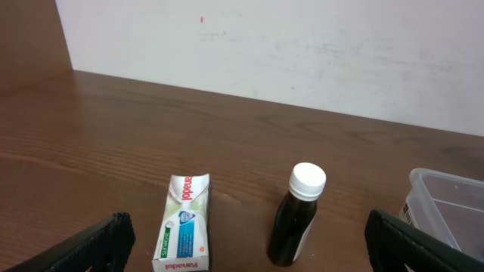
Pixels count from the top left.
- If the white cap seen at 308,176 slid a bit rightward in the camera's view, would the room between it and the gripper become larger or smaller?
- Larger
- If this image were rotated 180 degrees, which side of the gripper would the dark bottle seen at 296,211 be on, right or left?
- Left
